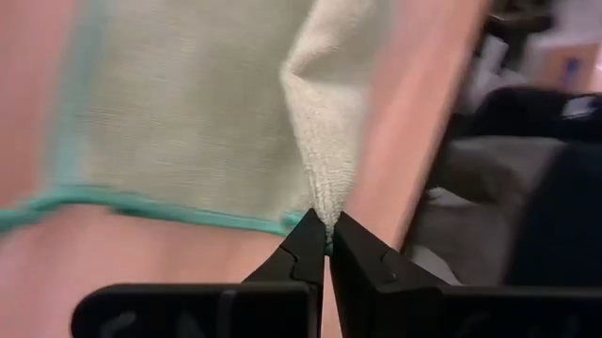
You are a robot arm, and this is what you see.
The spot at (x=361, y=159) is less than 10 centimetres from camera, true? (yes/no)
No
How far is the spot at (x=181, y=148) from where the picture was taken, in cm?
14.4 centimetres or so.
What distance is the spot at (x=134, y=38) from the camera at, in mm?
126 millimetres.
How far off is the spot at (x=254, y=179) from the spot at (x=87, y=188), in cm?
About 7.6 centimetres, straight-line.
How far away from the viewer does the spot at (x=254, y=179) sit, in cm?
Depth: 16.7 centimetres.
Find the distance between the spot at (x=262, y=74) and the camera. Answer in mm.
Looks like 159 millimetres.
